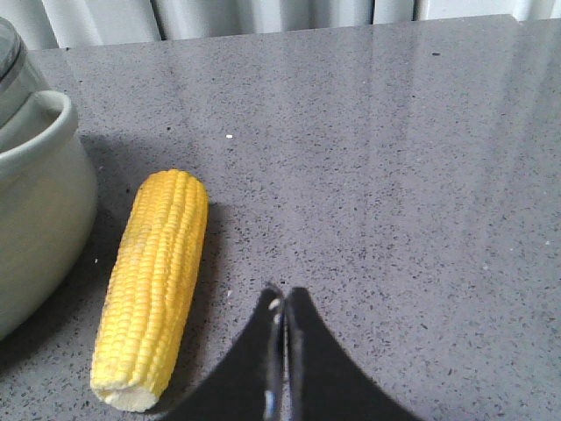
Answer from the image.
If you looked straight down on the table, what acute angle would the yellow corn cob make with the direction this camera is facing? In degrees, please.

About 5°.

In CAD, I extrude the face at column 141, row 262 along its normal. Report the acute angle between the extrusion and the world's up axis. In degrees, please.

About 5°.

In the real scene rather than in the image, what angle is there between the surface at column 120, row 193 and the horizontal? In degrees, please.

About 0°.

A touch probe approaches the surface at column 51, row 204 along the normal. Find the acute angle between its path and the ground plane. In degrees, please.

About 1°.

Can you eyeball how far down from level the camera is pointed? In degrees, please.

About 43°.

